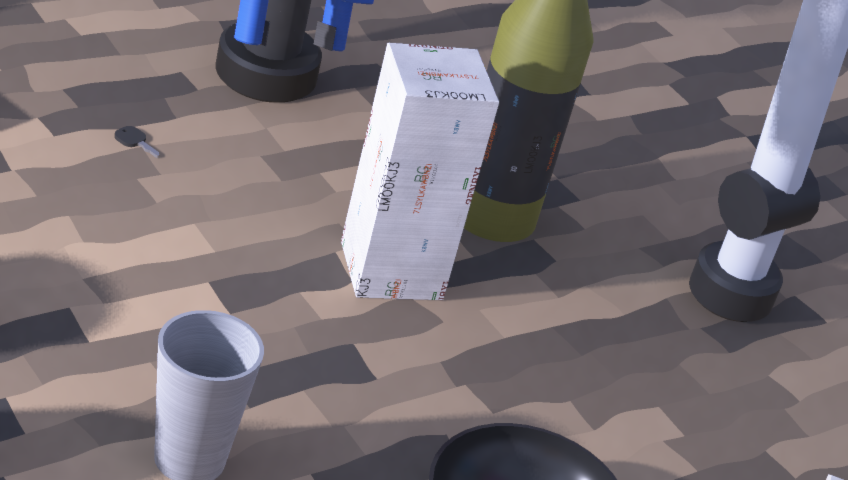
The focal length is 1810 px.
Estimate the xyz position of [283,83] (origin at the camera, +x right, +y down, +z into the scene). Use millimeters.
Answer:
(-124, -138, 1598)

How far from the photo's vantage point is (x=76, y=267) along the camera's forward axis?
137.5cm

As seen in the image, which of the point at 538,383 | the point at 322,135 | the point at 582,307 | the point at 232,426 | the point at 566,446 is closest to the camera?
the point at 232,426

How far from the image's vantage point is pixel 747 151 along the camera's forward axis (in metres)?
1.721

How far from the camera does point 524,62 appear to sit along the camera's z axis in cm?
141.8

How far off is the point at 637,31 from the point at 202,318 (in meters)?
0.803

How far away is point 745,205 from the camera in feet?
4.744

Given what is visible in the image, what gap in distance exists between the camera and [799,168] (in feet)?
4.686

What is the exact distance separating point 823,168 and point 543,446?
1.885 feet

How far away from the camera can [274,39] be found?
1.591 meters

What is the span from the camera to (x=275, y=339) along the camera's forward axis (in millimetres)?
1357

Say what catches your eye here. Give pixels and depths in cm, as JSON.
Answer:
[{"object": "cup", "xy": [198, 401], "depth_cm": 116.4}, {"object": "key", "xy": [134, 139], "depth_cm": 151.7}]

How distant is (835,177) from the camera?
171.8 centimetres

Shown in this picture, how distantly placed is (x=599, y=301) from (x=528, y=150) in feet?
0.452

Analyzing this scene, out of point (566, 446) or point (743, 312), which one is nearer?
point (566, 446)

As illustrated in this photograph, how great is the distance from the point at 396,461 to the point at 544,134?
0.321 m

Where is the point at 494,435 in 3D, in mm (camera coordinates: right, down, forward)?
(50, 138, 1277)

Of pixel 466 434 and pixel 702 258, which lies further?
pixel 702 258
